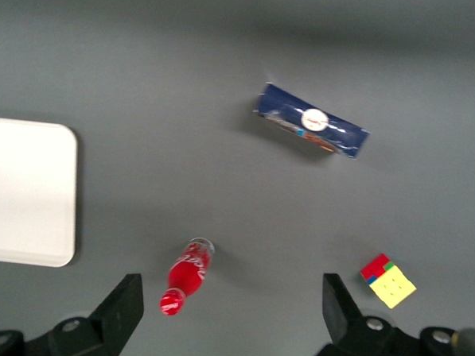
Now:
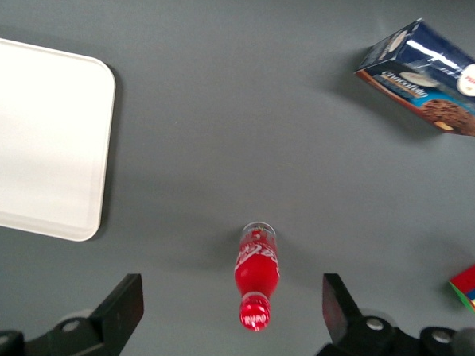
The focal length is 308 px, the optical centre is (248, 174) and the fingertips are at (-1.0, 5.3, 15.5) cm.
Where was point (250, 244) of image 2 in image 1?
[184, 254]
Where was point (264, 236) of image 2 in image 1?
[197, 248]
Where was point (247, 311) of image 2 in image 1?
[165, 301]
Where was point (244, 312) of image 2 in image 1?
[162, 302]
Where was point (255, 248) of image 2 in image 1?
[184, 257]
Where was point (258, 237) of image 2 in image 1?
[192, 249]
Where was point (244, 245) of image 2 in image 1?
[181, 255]
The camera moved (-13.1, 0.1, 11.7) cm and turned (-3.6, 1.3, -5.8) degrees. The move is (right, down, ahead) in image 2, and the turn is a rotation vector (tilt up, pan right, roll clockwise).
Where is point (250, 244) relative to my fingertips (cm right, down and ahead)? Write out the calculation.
Same point in image 1: (184, 254)
Lens distortion: small
Without the rotation = (184, 254) rotated by (3.6, -1.3, 5.8) degrees = (171, 227)
Disparity in x = 171 - 250 = -79 px
Pixels from centre = 171 - 248 = -77 px
Depth = (focal length · move right - pixels from centre · move ahead) / disparity = (308 · (-13.1) - (-77) · 11.7) / (-79) = (-4034.8 - (-900.9)) / (-79) = -3133.9 / (-79) = 39.7 cm
Right of the camera = (x - centre x) · depth / focal length = (250 - 248) · 39.7 / 308 = 0.3 cm
Down from the camera = (y - centre y) · depth / focal length = (244 - 174) · 39.7 / 308 = 9.0 cm
Offset = (right, down, depth) - fingertips = (0.3, 9.0, 39.7) - (-1.0, 5.3, 15.5) = (1.3, 3.7, 24.2) cm
Between the fingers? no
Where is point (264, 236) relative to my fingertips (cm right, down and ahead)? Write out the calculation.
Same point in image 1: (197, 248)
Lens distortion: small
Without the rotation = (197, 248) rotated by (3.6, -1.3, 5.8) degrees = (184, 222)
Disparity in x = 184 - 264 = -80 px
Pixels from centre = 184 - 248 = -64 px
Depth = (focal length · move right - pixels from centre · move ahead) / disparity = (308 · (-13.1) - (-64) · 11.7) / (-80) = (-4034.8 - (-748.8)) / (-80) = -3286 / (-80) = 41.1 cm
Right of the camera = (x - centre x) · depth / focal length = (264 - 248) · 41.1 / 308 = 2.1 cm
Down from the camera = (y - centre y) · depth / focal length = (236 - 174) · 41.1 / 308 = 8.3 cm
Offset = (right, down, depth) - fingertips = (2.1, 8.3, 41.1) - (-1.0, 5.3, 15.5) = (3.1, 3.0, 25.6) cm
Between the fingers? no
